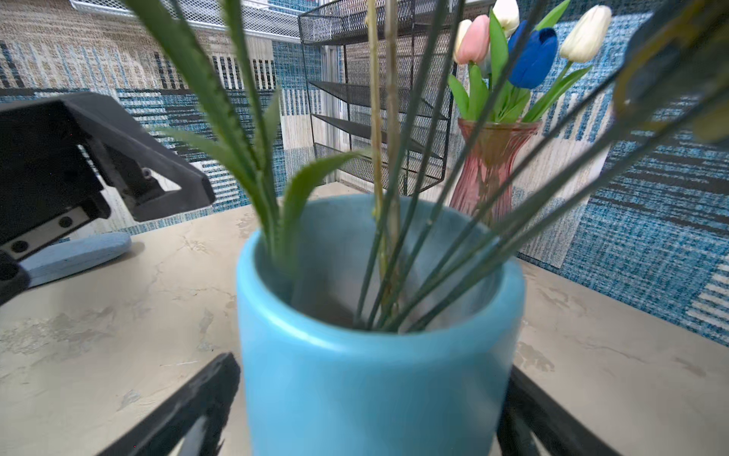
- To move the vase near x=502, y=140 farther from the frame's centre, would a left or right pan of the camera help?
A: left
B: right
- A
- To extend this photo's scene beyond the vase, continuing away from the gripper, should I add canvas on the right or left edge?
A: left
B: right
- B
